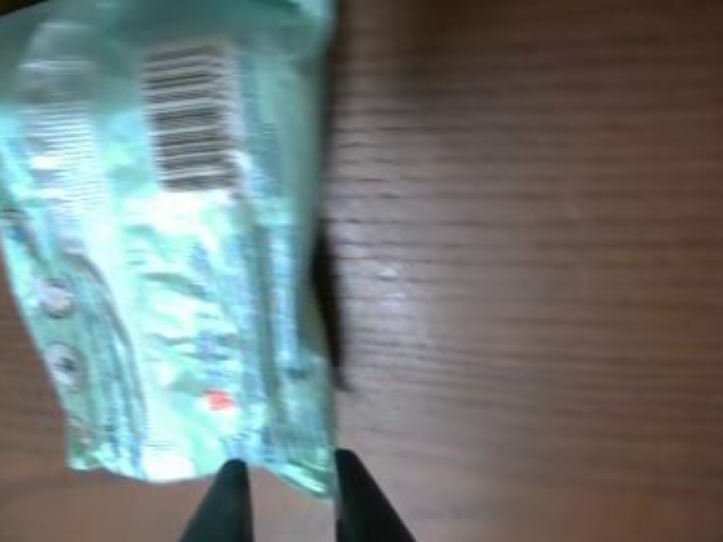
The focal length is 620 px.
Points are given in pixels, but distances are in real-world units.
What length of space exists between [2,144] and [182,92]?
0.034 metres

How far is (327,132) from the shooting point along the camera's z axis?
0.126 metres

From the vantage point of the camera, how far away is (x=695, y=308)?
145 mm

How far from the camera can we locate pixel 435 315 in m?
0.151

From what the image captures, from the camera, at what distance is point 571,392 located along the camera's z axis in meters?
0.161

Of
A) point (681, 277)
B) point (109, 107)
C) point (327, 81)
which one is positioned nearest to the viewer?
point (109, 107)

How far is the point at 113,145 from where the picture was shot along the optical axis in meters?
0.100

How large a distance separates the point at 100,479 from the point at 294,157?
0.152 m

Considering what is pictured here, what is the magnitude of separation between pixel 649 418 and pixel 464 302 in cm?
5.8

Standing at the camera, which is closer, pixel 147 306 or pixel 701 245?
pixel 147 306

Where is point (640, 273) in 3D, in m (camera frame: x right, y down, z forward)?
(0.058, 0.001, 0.141)

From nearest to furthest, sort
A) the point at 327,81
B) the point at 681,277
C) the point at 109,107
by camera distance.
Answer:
the point at 109,107
the point at 327,81
the point at 681,277

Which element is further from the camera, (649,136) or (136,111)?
(649,136)

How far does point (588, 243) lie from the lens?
0.137m

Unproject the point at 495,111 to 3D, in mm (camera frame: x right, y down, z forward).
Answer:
(25, -30, 123)

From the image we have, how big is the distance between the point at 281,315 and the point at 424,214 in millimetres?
38

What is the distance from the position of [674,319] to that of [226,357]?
0.325 ft

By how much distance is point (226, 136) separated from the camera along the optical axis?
0.329 ft

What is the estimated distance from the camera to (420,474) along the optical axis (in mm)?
184

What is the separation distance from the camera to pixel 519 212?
0.134 m

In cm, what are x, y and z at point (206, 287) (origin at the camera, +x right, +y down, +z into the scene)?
(-2.9, 0.3, 11.3)

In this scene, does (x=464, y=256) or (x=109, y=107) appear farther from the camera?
(x=464, y=256)
